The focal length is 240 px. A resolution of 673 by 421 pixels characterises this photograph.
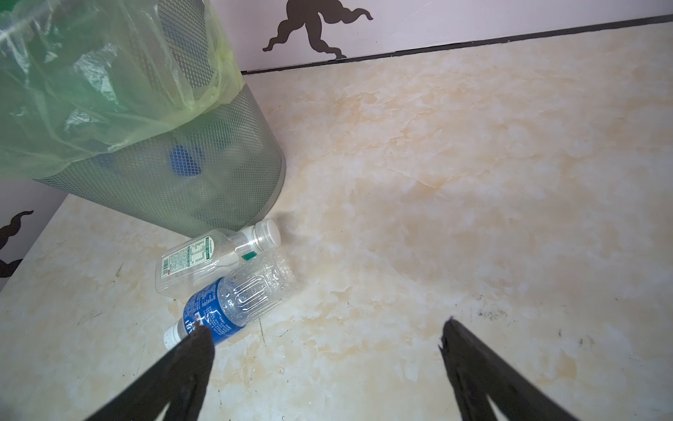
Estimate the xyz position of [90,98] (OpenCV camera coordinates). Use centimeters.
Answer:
(-14.6, -5.8, 14.6)

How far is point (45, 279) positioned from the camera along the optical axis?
44.4 cm

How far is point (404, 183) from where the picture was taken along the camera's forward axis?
332 mm

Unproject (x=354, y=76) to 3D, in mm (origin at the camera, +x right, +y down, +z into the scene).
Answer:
(55, -224, 460)

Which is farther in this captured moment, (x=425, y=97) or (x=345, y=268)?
(x=425, y=97)

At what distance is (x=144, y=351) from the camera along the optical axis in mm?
328

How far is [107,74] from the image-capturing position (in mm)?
146

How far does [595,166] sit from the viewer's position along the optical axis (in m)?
0.277

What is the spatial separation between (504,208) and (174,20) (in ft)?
1.196

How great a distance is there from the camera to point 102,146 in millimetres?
169

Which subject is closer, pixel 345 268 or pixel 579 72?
pixel 345 268

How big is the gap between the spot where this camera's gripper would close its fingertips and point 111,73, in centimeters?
18.9

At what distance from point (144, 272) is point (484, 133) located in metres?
0.562

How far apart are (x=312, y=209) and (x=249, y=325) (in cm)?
16.7

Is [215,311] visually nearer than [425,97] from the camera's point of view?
Yes

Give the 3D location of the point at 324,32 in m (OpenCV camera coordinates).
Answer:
(-0.003, -0.325, 0.494)

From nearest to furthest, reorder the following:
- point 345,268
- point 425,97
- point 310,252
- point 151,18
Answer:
point 151,18
point 345,268
point 310,252
point 425,97

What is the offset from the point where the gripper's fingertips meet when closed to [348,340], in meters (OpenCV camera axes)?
(0.026, 0.099, 0.173)

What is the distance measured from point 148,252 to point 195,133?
288mm

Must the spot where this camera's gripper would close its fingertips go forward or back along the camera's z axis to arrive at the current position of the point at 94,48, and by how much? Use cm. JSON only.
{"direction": "forward", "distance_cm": 4.3}

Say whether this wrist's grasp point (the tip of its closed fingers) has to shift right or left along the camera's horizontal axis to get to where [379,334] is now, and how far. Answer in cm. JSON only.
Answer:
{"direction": "right", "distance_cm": 6.0}

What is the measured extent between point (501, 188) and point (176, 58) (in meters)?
0.359

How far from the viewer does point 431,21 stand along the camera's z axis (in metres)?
0.435

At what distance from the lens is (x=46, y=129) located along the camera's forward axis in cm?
14.7

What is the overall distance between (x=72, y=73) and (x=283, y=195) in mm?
264

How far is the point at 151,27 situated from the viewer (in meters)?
0.153

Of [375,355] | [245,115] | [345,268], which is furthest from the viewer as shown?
[345,268]
